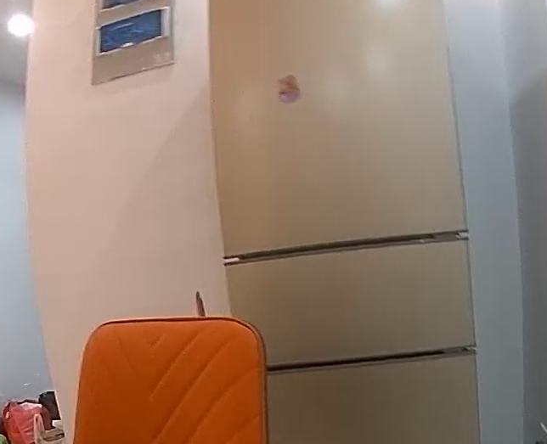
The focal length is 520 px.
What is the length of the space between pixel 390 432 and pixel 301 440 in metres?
0.20

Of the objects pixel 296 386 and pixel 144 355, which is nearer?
pixel 144 355

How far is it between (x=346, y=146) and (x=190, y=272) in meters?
0.79

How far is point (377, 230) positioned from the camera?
1078 mm

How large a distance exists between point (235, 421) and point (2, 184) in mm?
3309

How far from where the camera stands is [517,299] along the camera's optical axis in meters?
1.51

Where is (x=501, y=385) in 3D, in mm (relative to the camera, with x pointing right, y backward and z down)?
(735, -1511, 518)

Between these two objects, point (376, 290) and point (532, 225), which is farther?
point (532, 225)

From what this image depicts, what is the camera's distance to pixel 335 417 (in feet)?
3.56

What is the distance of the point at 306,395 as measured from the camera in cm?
110.0

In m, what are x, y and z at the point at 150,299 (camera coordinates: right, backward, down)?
(-0.418, -1.725, 0.240)

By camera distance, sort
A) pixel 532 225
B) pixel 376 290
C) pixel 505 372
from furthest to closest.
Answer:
pixel 505 372 > pixel 532 225 > pixel 376 290

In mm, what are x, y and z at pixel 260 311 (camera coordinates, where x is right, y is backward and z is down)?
(-29, -1128, 194)

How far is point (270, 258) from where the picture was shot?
1127 mm

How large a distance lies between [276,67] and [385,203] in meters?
0.39

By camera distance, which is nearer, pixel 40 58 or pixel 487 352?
pixel 487 352

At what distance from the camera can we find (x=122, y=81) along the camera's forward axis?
5.845ft

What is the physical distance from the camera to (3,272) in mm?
3164

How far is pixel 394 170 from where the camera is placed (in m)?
1.08

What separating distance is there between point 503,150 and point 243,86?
87.4 centimetres

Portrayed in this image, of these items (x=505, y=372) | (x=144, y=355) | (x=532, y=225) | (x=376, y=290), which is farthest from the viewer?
(x=505, y=372)

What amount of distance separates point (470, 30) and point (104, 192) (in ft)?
4.35

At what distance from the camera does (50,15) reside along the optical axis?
6.165ft
